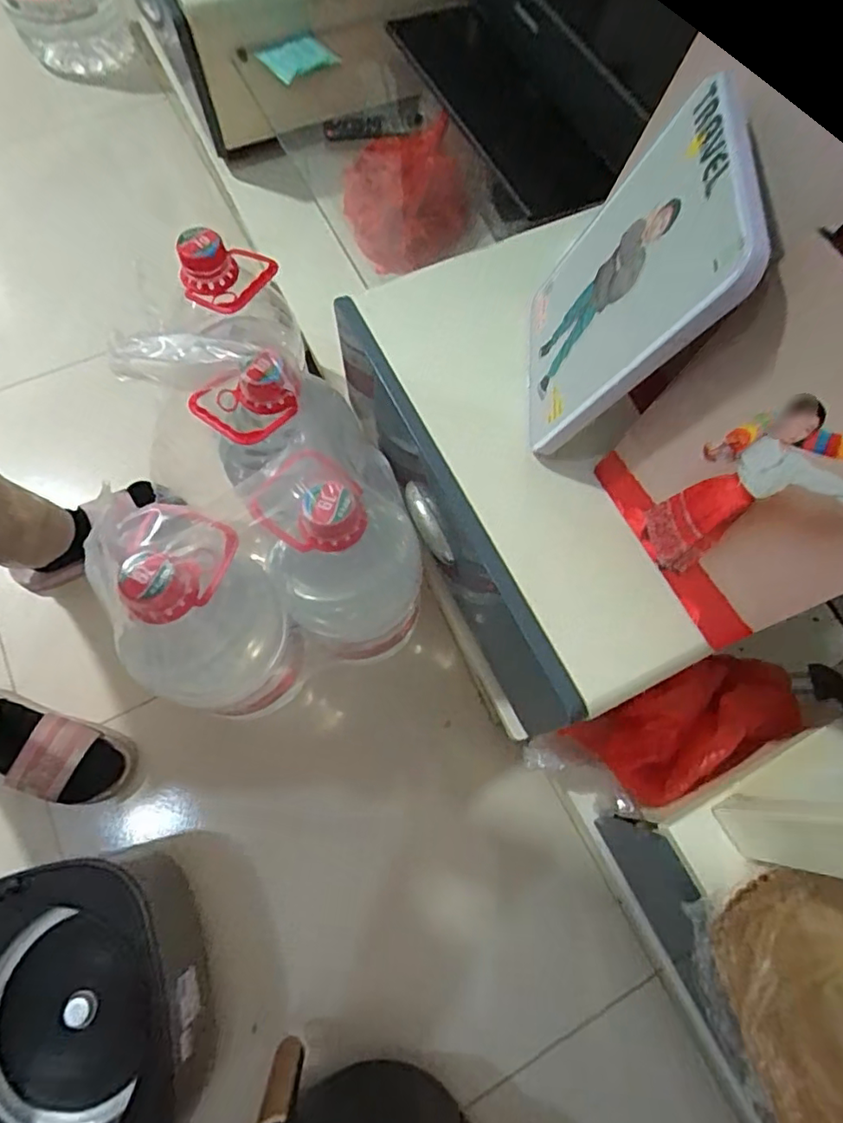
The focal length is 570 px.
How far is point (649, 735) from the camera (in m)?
0.581
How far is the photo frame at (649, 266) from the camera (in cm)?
46.5
